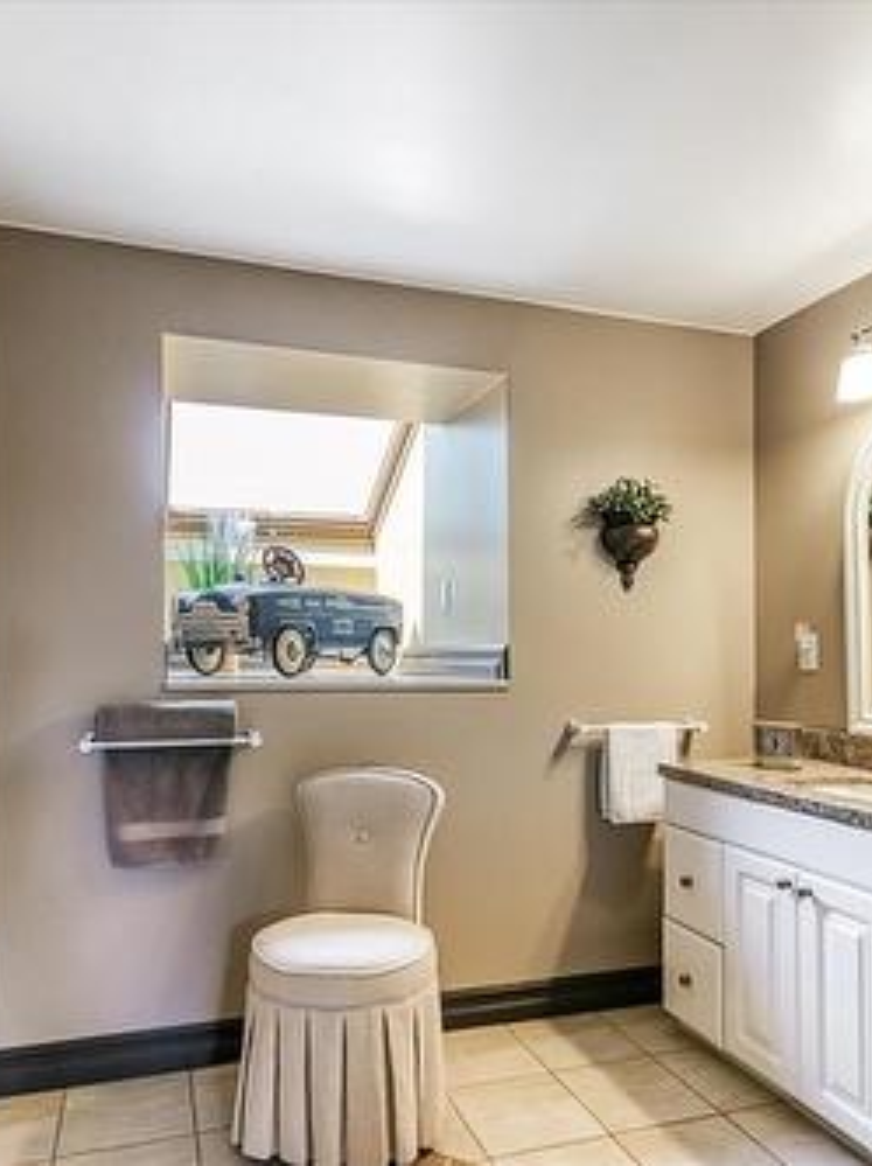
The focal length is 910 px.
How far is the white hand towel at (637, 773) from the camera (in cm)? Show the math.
Endpoints: (642, 724), (642, 824)
Physical span ≈ 32.7 cm
Span in the image = 824 - 724 = 100 px
Depth = focal length · physical span / span in the image = 910 · 32.7 / 100 = 297.6 cm
